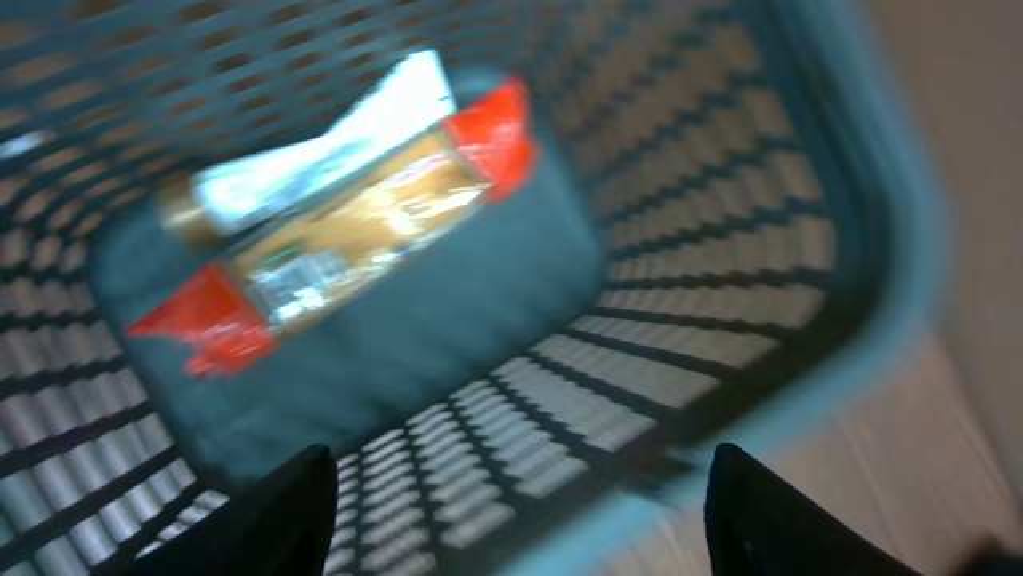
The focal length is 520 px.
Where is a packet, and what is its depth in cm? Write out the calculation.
Position in the image: (285, 277)
Edges: (187, 342), (526, 119)
Size in pixels = sqrt((526 - 187)^2 + (342 - 119)^2) = 406 px
Physical size ≈ 27.5 cm
Distance = focal length * physical size / size in pixels = 520 * 27.5 / 406 = 35.2 cm
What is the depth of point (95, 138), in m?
0.28
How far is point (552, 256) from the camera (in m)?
0.44
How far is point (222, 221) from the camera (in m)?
0.34
